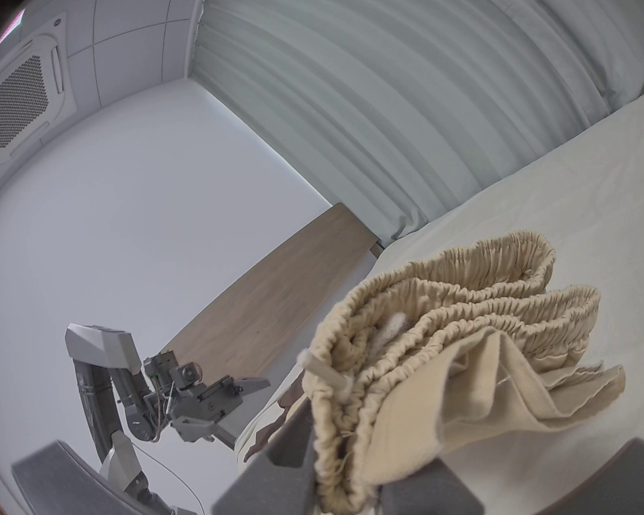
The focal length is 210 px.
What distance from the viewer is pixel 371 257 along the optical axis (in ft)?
4.63

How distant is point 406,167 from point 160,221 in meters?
1.40

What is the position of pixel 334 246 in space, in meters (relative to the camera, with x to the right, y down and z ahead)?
(0.075, -0.070, 1.318)

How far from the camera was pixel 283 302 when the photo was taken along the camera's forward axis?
1.05 metres

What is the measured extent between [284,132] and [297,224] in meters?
0.67

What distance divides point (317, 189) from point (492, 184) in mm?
1099

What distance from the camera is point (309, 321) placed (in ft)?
3.50

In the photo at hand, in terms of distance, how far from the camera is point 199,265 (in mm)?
1039

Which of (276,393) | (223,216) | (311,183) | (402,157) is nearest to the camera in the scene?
(276,393)

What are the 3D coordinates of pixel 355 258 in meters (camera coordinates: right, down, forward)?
(0.214, 0.006, 1.336)

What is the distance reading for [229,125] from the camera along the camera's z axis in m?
1.47

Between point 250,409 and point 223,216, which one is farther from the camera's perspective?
point 223,216

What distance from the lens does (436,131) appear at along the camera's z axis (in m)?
0.86

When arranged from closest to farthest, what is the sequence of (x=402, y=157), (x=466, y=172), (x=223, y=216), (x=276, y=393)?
(x=276, y=393), (x=466, y=172), (x=402, y=157), (x=223, y=216)

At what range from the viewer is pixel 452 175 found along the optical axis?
3.001 feet

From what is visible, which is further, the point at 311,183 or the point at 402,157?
the point at 311,183

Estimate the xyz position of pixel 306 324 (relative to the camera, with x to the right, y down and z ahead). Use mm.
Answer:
(-85, 346, 1054)

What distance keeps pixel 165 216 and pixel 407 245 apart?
137.2 centimetres

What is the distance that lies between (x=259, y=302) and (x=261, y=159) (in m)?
1.04

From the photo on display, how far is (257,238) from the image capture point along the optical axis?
1.22 meters

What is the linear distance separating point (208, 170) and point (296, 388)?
1365 mm

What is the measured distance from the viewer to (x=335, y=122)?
115.7 centimetres

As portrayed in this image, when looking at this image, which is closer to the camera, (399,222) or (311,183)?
(399,222)
